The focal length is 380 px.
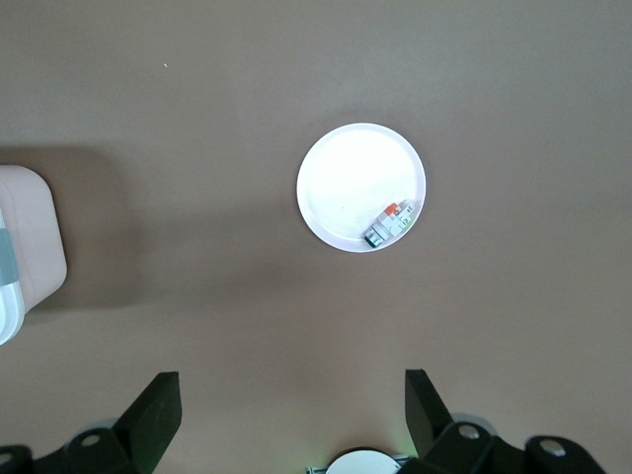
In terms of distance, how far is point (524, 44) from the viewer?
20.32 inches

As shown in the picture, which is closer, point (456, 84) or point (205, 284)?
point (456, 84)

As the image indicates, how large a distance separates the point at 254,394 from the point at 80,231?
38.1cm

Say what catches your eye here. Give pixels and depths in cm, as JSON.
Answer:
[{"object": "white plate", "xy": [345, 183], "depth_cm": 56.0}]

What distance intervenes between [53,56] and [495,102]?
0.61m

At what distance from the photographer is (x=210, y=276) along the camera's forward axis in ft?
1.96

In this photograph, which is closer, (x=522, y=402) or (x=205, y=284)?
(x=205, y=284)

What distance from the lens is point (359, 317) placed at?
2.014ft

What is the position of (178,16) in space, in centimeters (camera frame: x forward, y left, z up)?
(50.5, 18.7, 29.7)

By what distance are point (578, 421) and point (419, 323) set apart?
350mm

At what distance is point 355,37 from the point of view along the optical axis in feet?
1.68

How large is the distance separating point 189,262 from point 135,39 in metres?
0.32

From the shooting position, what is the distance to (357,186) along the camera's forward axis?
1.842 feet

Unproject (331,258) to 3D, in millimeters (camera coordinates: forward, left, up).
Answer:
(590, -20, -30)

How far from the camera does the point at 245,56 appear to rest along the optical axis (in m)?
0.52

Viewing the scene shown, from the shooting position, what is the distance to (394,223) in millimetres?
540

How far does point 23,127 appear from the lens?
21.24 inches

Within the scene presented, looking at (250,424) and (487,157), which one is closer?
(487,157)
